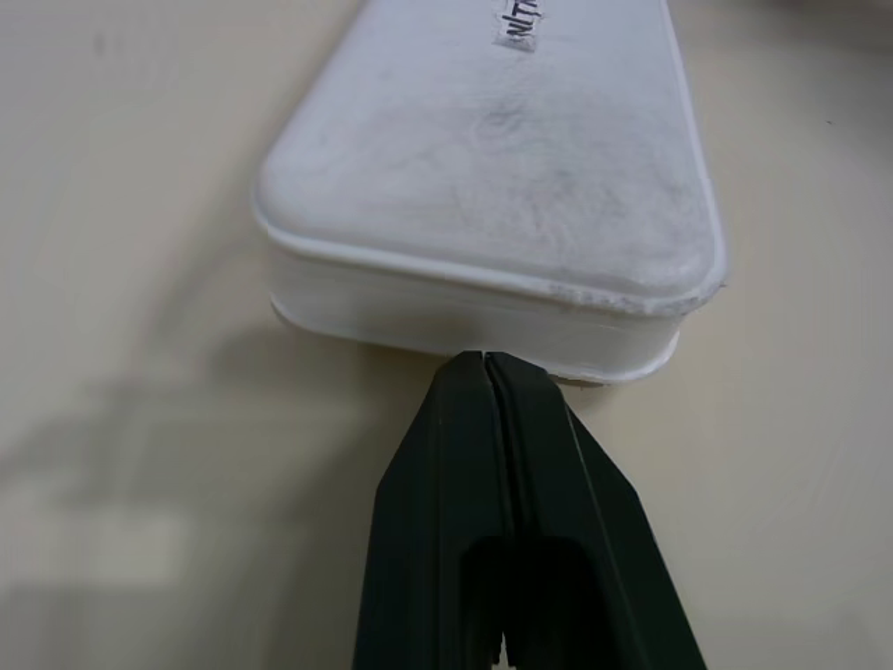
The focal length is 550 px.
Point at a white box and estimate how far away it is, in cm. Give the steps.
Location: (469, 189)
Opposite edges: (256, 191), (710, 191)
Apparent size = 710 - 256 = 454 px
Actual size ~ 7.9 cm
Distance = focal length * actual size / apparent size = 550 * 7.9 / 454 = 9.6 cm
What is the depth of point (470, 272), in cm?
8.4
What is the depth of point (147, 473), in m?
0.103
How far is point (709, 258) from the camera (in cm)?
8.7
